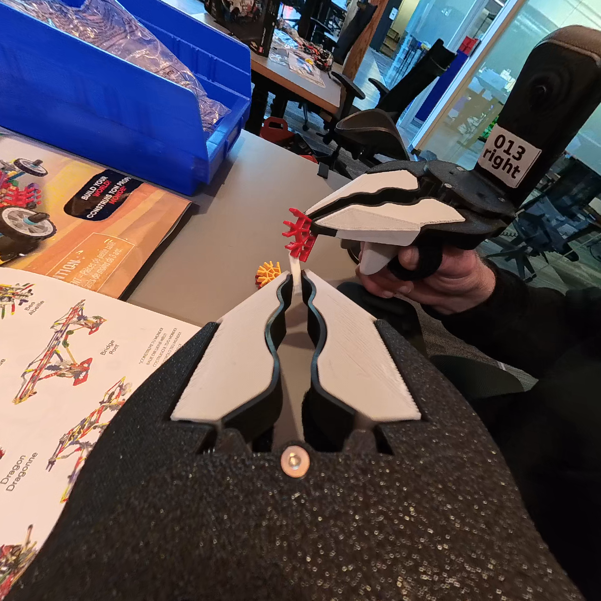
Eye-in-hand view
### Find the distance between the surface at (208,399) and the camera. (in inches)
3 inches or so.

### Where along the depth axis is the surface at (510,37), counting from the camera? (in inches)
Maybe 116 inches.

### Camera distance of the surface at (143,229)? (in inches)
8 inches from the camera.

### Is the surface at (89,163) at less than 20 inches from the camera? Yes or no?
yes

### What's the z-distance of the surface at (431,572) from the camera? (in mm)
It's about 38 millimeters away.

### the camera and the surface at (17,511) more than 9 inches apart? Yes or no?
no

